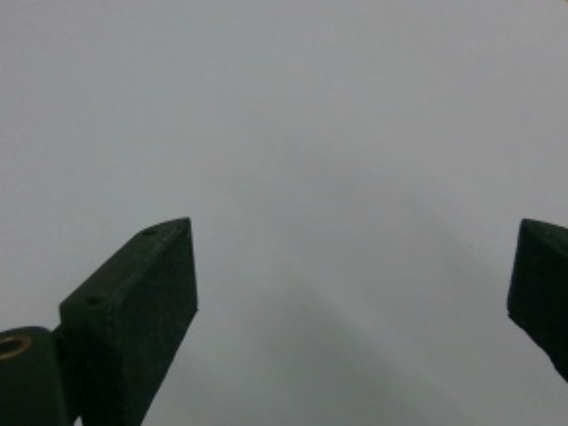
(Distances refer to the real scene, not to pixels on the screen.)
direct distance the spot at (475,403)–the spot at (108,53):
20.1 centimeters
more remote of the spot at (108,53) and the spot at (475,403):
The spot at (108,53)
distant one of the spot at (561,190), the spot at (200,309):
The spot at (561,190)
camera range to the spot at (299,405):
12.6 centimeters
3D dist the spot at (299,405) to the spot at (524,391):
7.9 centimeters
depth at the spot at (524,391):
13.9 centimeters
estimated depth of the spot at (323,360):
13.5 centimeters
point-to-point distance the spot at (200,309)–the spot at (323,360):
4.2 centimeters
